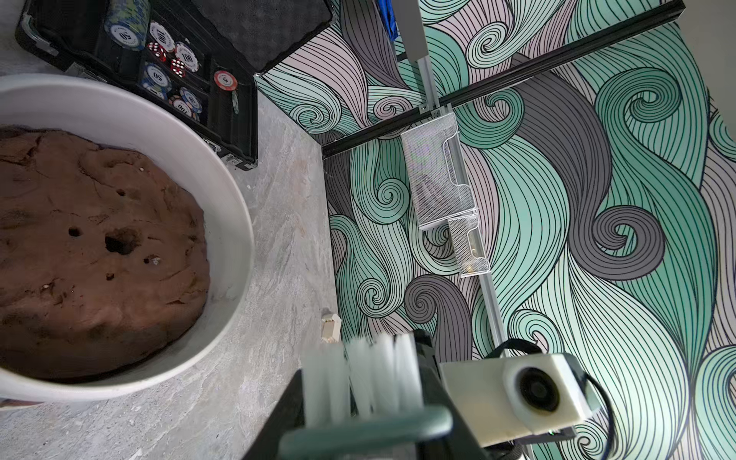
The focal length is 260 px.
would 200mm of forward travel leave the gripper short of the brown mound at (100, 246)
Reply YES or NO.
NO
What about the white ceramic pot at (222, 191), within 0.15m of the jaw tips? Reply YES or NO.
NO
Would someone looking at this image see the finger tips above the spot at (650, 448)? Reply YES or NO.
YES
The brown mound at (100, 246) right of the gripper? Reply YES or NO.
NO
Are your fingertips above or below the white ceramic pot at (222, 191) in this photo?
below
